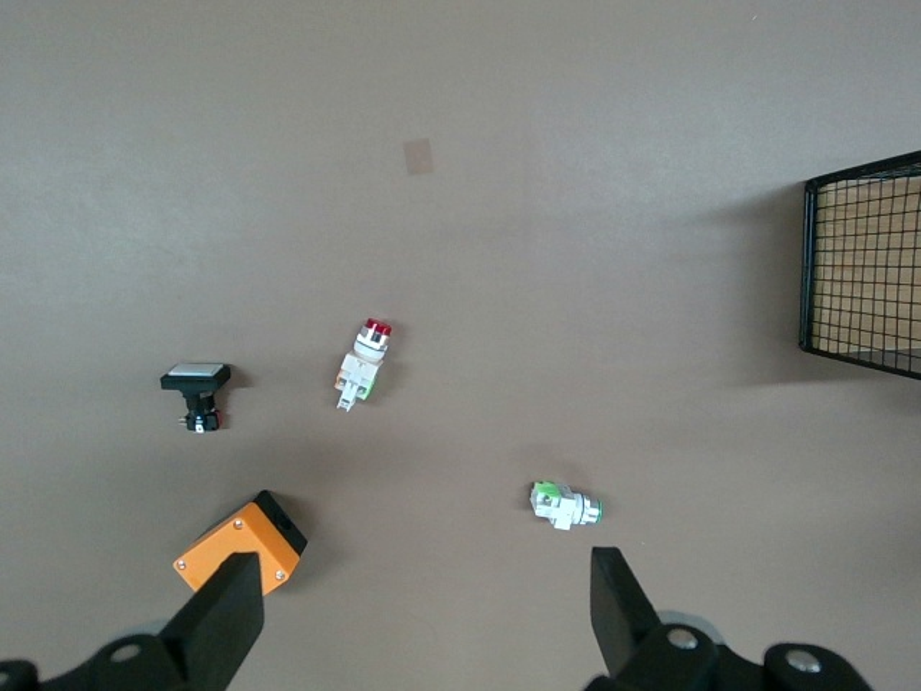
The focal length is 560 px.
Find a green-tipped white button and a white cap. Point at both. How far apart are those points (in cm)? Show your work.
Green-tipped white button: at (564, 504), depth ≈ 51.0 cm
White cap: at (194, 390), depth ≈ 49.2 cm
Offset in the image plane ≈ 34.7 cm
Depth offset = 51.0 − 49.2 = 1.8 cm
Straight-line distance = √(offset in the image plane² + depth offset²) = √(34.7² + 1.8²) = 34.7 cm
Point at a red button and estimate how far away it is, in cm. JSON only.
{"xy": [363, 362], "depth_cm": 49.2}
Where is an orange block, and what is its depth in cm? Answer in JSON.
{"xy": [238, 540], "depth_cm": 48.4}
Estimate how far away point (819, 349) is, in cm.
50.6
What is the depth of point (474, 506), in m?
0.547
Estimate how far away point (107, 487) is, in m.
0.540
